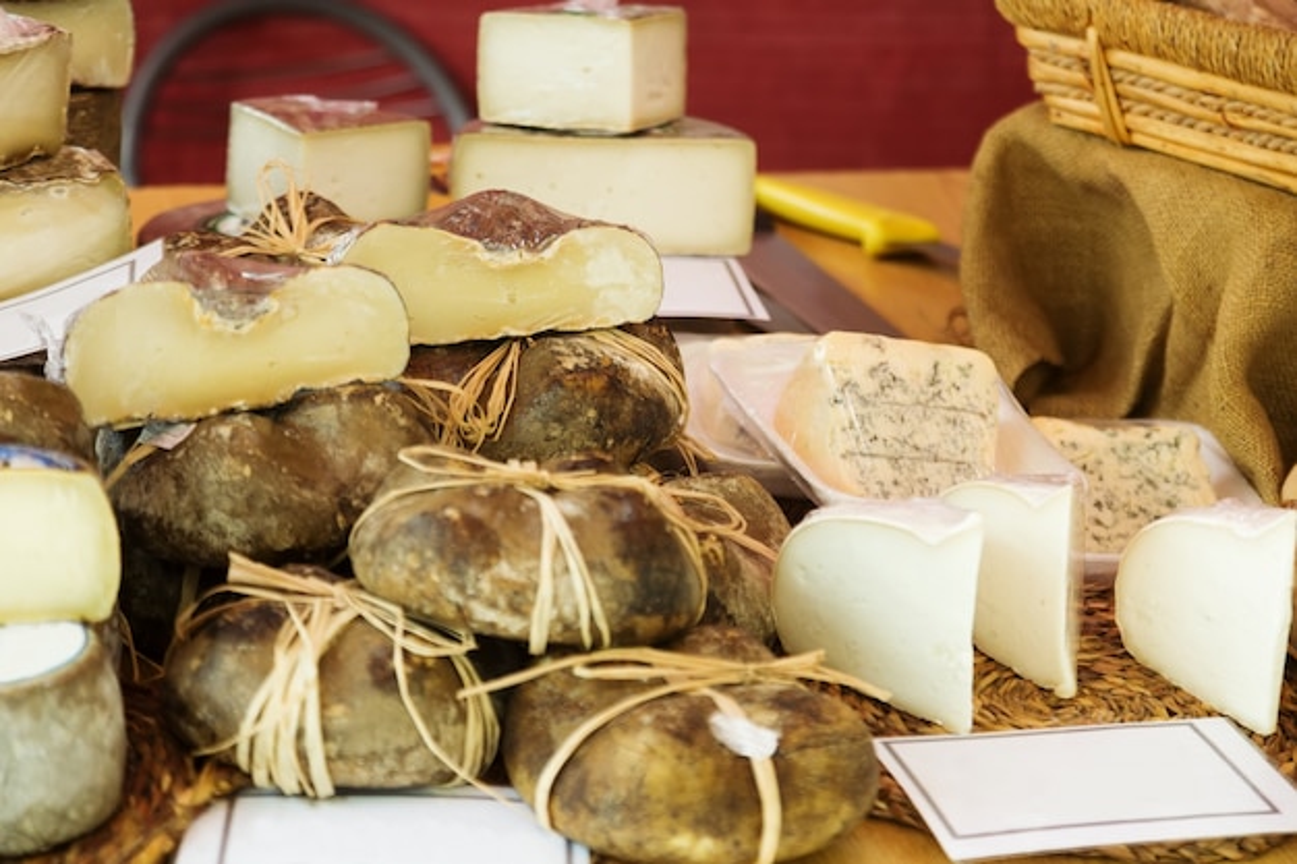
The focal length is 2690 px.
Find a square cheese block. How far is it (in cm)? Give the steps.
Location: (624, 179)
Endpoints: (452, 154), (753, 197)
Size in pixels = √((753 - 452)² + (197 - 154)²) = 304 px
Actual size ≈ 18.7 cm
Distance from the camera = focal length × actual size / size in pixels = 2690 × 18.7 / 304 = 165.5 cm
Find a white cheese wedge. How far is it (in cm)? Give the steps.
Location: (233, 344)
Endpoints: (67, 369), (407, 320)
Size in pixels = √((407 - 67)² + (369 - 320)²) = 344 px
Actual size ≈ 14.2 cm
Distance from the camera = focal length × actual size / size in pixels = 2690 × 14.2 / 344 = 111.0 cm
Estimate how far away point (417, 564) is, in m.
1.029
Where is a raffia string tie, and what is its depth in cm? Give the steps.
Location: (297, 678)
Endpoints: (177, 628), (496, 728)
Size in pixels = √((496 - 177)² + (728 - 628)²) = 334 px
Actual size ≈ 12.8 cm
Distance from the camera = focal length × actual size / size in pixels = 2690 × 12.8 / 334 = 103.1 cm
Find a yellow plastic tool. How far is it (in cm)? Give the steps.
Location: (852, 220)
Endpoints: (757, 189), (958, 251)
Size in pixels = √((958 - 757)² + (251 - 189)²) = 210 px
Actual size ≈ 15.0 cm
Distance from the camera = focal length × actual size / size in pixels = 2690 × 15.0 / 210 = 192.1 cm
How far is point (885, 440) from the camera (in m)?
1.303
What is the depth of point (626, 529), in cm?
104.2
